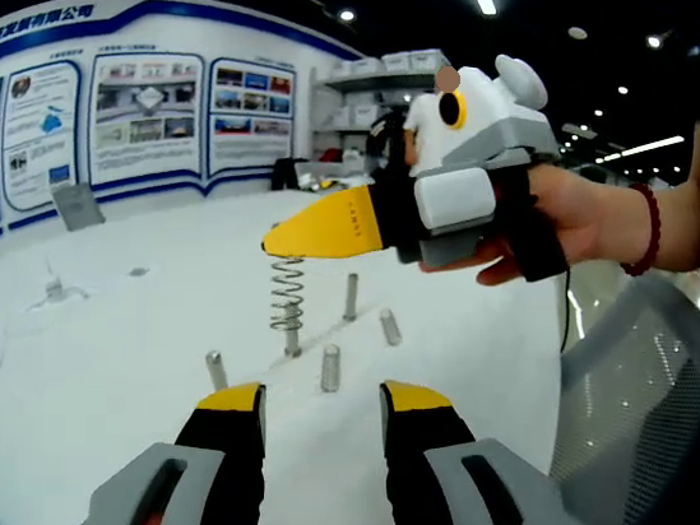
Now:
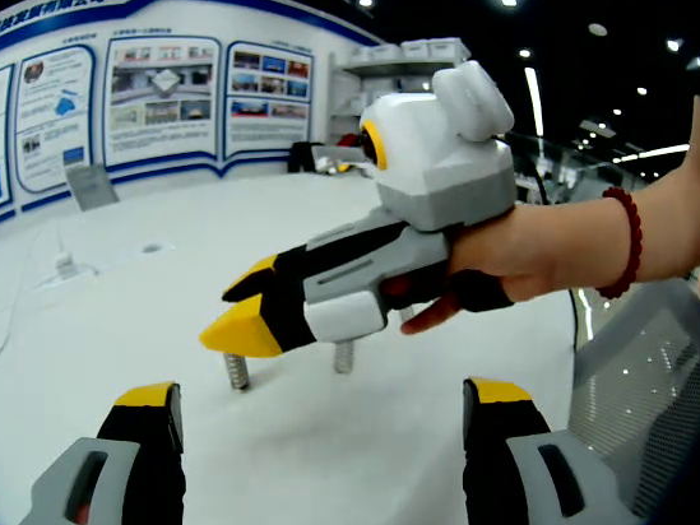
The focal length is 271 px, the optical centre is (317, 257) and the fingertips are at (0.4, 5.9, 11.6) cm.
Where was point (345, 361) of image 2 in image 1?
[330, 378]
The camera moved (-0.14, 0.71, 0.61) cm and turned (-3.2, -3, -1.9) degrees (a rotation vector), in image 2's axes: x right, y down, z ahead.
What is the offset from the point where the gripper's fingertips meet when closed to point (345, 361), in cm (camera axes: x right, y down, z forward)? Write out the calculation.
Match in image 1: (330, 378)
Lens distortion: small
Without the rotation = (330, 378) rotated by (3.2, 3, 1.9) degrees = (340, 361)
Shift in x = 340 - 345 = -5 px, too small to triangulate
Depth by eye ≈ 21.7 cm
Right of the camera ≈ 2.4 cm
Down from the camera ≈ 8.8 cm
From the fingertips = (right, down, depth) - fingertips = (2.4, 8.8, 21.7) - (0.4, 5.9, 11.6) = (2.0, 2.9, 10.1) cm
Between the fingers? no
